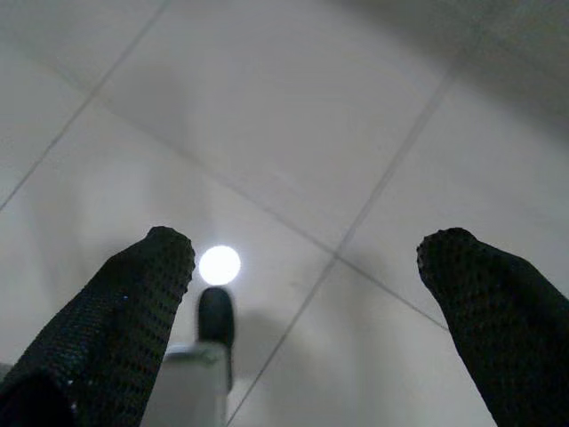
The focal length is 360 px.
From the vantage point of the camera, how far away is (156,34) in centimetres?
71.0

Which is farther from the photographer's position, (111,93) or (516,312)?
(111,93)

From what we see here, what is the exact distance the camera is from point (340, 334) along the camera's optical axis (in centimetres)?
62.3

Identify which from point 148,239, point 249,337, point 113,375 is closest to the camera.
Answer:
point 113,375

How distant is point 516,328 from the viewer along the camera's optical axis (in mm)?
70

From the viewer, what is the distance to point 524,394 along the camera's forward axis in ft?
0.219

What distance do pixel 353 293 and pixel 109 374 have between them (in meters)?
0.601

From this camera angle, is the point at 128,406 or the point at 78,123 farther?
the point at 78,123

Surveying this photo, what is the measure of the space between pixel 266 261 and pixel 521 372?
0.571m

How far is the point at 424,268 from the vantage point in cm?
9.7

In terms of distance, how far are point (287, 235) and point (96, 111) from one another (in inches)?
16.66

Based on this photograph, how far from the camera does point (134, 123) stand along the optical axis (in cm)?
66.1

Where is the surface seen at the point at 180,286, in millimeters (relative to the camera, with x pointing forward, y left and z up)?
(95, 28, -20)

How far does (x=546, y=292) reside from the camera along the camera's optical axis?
0.064 metres

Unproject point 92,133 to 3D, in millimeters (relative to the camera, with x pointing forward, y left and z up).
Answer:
(658, 353, 138)

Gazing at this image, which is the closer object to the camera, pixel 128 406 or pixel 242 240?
pixel 128 406

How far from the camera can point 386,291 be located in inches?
24.81

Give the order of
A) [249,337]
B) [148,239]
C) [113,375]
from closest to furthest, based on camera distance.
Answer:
[113,375] < [148,239] < [249,337]

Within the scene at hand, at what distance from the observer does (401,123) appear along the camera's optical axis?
2.270 feet

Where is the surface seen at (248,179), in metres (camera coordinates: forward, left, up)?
(0.646, 0.065, 0.054)

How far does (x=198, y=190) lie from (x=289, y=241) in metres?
0.185

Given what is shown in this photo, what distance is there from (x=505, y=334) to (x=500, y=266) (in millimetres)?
16
